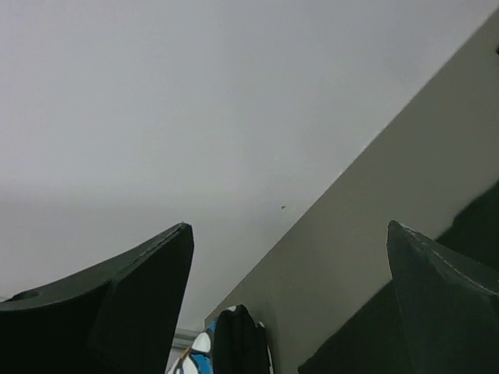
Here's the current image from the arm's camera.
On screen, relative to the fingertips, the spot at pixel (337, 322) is lower.
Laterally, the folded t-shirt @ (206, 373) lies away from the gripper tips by 4.0 inches left.
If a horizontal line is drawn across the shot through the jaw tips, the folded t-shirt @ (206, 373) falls below it.
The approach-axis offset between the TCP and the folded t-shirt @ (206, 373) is 0.7 inches.
